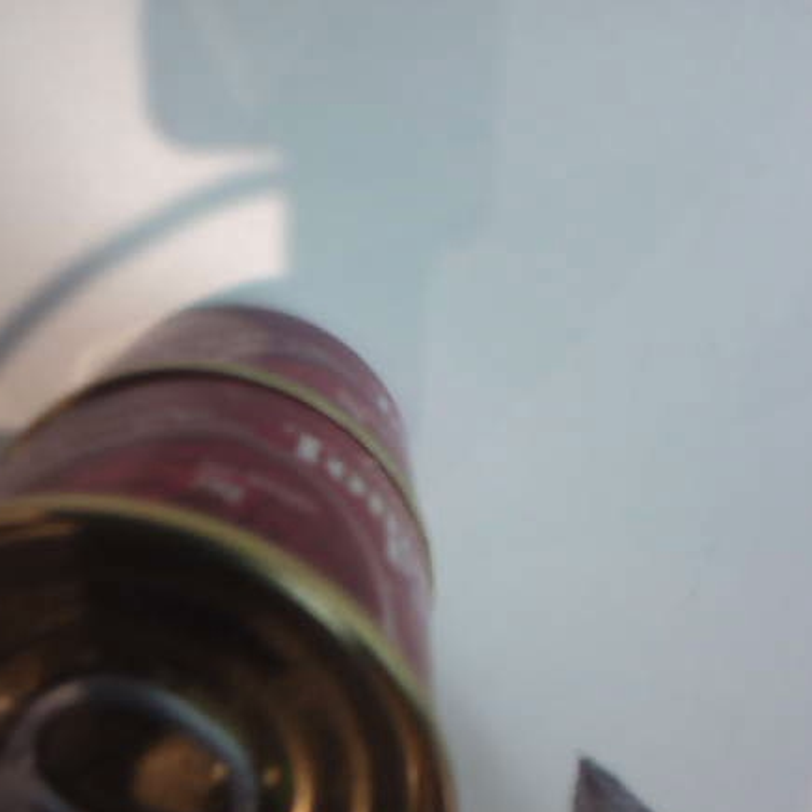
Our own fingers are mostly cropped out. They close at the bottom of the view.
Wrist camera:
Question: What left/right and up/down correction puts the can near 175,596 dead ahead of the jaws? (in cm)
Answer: 0.1 to the left, then 3.8 up

